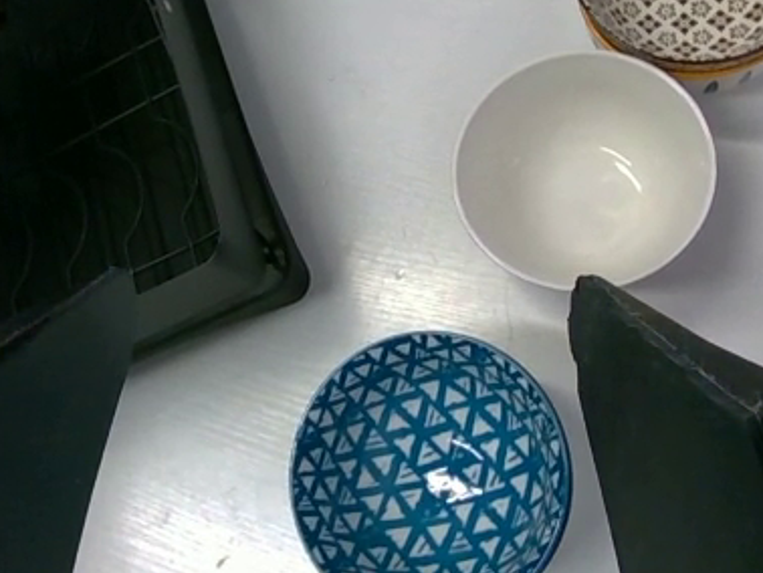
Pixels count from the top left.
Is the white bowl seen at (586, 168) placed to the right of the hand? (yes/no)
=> yes
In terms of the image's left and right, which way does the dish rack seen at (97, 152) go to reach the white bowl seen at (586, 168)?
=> right
